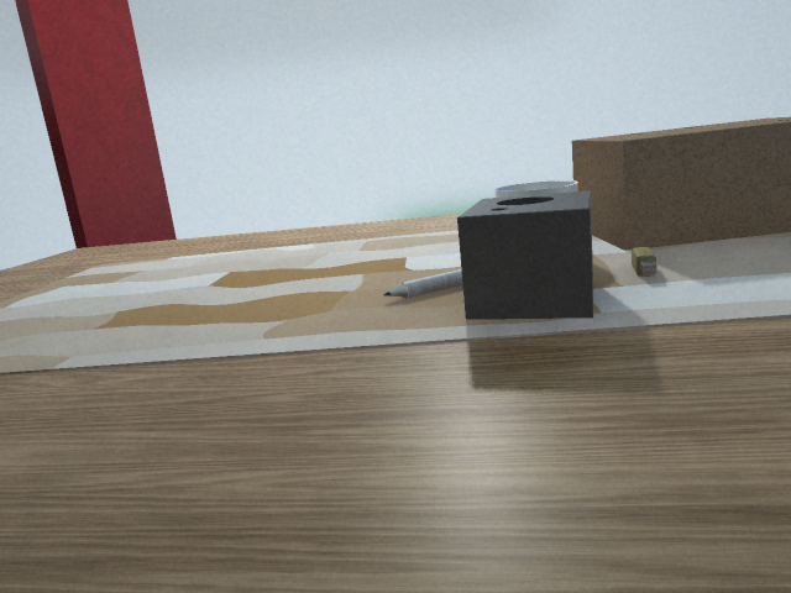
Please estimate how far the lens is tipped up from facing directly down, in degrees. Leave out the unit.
75
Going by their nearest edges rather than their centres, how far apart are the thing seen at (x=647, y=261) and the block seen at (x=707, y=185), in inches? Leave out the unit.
1.9
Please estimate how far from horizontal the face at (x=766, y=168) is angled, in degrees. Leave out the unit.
90
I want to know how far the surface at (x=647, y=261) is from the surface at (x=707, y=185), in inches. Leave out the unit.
4.5
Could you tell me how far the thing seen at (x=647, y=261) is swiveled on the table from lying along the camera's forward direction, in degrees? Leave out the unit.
16
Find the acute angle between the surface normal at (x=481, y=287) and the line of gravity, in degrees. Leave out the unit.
90
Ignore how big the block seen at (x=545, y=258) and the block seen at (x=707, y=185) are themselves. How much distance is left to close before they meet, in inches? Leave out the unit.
3.5
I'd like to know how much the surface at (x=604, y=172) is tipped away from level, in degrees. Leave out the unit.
90
